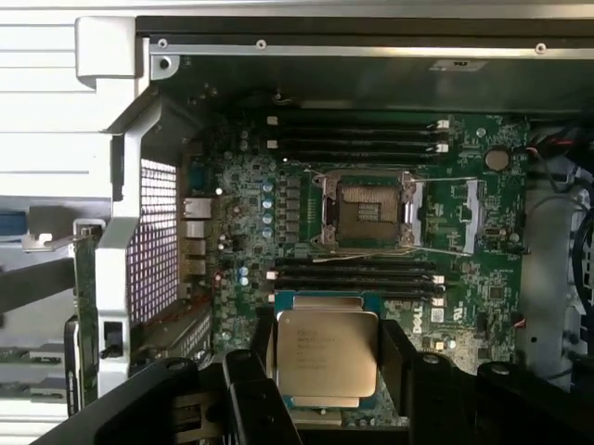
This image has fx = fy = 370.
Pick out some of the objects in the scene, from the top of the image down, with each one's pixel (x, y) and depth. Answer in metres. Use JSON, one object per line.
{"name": "black memory slot", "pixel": [295, 123], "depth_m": 0.330}
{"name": "black memory slot", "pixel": [283, 133], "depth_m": 0.329}
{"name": "black memory slot", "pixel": [348, 146], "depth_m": 0.333}
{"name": "black memory slot", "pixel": [394, 158], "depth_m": 0.332}
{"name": "metal CPU socket", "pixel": [364, 210], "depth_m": 0.337}
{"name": "green expansion card", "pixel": [424, 212], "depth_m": 0.331}
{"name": "black cable", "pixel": [582, 234], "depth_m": 0.293}
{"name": "green expansion card", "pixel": [84, 249], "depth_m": 0.294}
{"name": "black memory slot", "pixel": [389, 263], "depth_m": 0.339}
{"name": "black memory slot", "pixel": [283, 271], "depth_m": 0.338}
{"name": "black memory slot", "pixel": [308, 282], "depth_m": 0.339}
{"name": "black memory slot", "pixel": [405, 294], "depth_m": 0.337}
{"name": "metal CPU socket", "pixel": [325, 357], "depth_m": 0.134}

